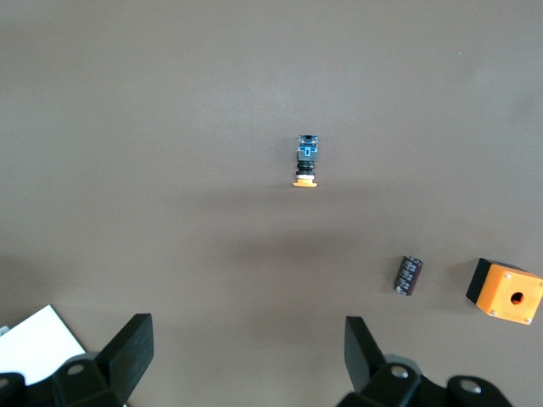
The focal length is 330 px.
1. I want to know how far the spot at (304, 38) is from the camera. I need it in centimeters.
roughly 50.2 cm
2. Range to the spot at (36, 93)? I need it in centimeters.
roughly 52.2 cm
3. Estimate the camera's range to the spot at (175, 76). I need it in centimeters.
roughly 51.5 cm
4. Give me the range from the camera to the spot at (197, 164). I need it in centimeters.
roughly 54.1 cm
5. How far back from the lens is the spot at (129, 114)? I need it in centimeters.
roughly 52.7 cm
6. how far away is the spot at (187, 231) from the camera in this shot
I need it in centimeters.
roughly 56.2 cm
